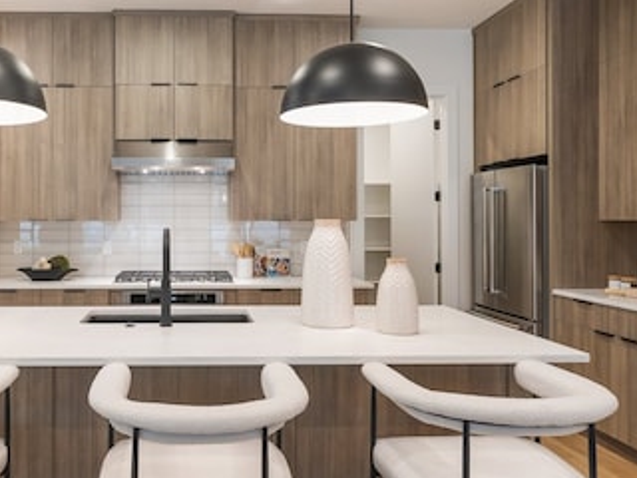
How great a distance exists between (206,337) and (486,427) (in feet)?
3.07

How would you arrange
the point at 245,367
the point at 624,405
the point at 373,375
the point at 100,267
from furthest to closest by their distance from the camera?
the point at 100,267 → the point at 624,405 → the point at 245,367 → the point at 373,375

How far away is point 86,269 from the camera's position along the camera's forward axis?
461cm

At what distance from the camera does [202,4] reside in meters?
4.22

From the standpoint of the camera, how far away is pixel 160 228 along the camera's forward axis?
4707mm

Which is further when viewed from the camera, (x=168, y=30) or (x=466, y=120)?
(x=466, y=120)

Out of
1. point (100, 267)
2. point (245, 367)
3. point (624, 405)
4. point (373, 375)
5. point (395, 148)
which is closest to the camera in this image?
point (373, 375)

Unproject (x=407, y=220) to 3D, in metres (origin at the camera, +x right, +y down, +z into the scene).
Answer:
(0.74, -0.18, 5.67)

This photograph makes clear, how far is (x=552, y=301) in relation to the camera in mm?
4294

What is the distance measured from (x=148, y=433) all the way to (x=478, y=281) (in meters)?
3.91

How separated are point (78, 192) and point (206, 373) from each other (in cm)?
259

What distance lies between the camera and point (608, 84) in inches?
164

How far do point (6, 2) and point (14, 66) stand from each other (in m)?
2.40

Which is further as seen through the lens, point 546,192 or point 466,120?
point 466,120

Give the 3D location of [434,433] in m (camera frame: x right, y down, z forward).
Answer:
(0.41, 0.73, 2.45)

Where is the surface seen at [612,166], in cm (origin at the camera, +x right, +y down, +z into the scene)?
(176, -46, 415)

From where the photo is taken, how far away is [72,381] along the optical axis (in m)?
2.13

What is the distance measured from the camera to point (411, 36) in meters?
5.11

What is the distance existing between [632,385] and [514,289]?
3.27ft

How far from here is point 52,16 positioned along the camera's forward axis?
4145 millimetres

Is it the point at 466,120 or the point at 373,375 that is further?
the point at 466,120

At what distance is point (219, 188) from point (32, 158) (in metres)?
1.45

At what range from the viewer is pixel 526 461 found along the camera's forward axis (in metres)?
1.97
